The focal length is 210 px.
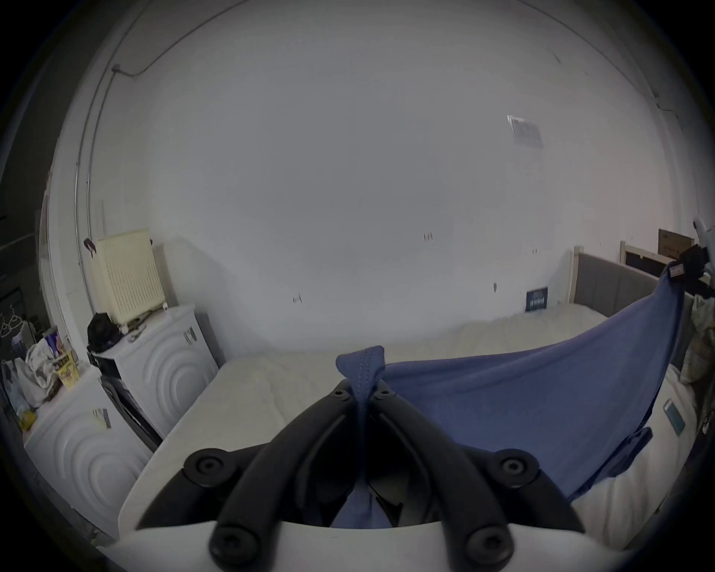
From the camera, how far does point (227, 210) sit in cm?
90.0

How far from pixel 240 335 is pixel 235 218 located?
644 mm

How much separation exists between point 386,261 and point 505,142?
872mm

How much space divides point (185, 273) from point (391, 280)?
119.6 cm

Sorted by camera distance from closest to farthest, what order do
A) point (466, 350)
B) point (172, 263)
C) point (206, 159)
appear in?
point (466, 350) → point (206, 159) → point (172, 263)

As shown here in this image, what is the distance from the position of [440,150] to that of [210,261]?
1.27 m

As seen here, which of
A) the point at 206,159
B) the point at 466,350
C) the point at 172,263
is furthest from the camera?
the point at 172,263

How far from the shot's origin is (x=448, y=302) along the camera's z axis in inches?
36.82

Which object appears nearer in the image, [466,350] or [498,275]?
[466,350]

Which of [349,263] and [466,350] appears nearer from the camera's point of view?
[466,350]

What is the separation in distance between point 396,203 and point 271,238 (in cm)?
58.3

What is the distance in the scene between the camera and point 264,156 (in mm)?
820

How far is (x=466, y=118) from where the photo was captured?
0.71 meters

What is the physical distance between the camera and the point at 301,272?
952 mm

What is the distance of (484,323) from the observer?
919 millimetres

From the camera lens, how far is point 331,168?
82.6 cm

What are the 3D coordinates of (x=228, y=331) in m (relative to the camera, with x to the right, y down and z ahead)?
(-0.758, 0.261, 1.074)

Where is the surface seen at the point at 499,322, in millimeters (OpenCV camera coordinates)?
(702, 177, 894)

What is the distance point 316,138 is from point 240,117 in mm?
482

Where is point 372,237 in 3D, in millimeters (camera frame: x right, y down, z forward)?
(64, -212, 891)

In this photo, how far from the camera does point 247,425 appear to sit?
1.715ft

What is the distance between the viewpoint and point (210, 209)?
2.959ft

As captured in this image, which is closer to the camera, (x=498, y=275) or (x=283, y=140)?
(x=283, y=140)
